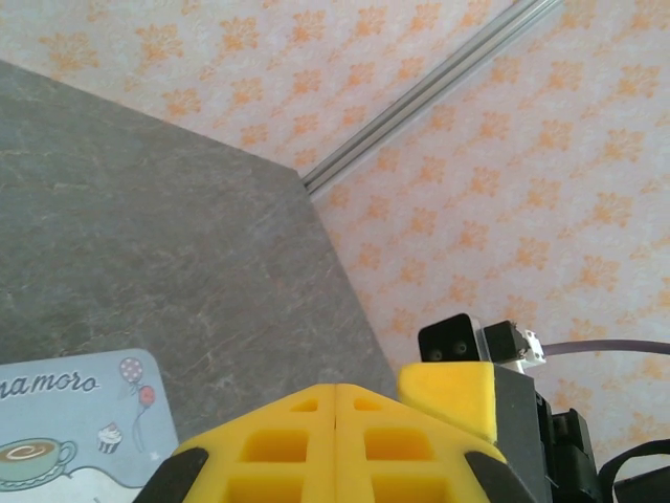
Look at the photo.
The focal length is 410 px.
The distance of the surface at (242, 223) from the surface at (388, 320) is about 34 cm.
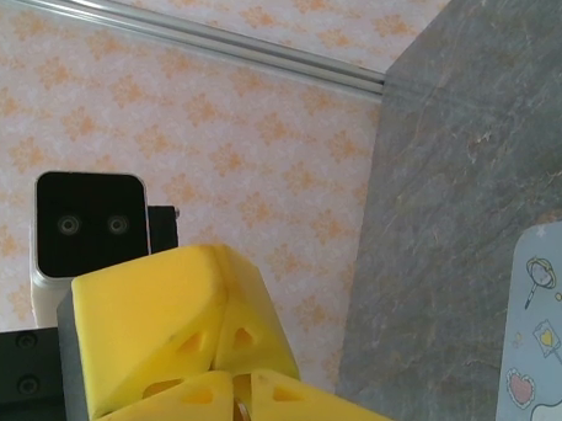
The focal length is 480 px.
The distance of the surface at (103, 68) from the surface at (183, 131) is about 17 cm.
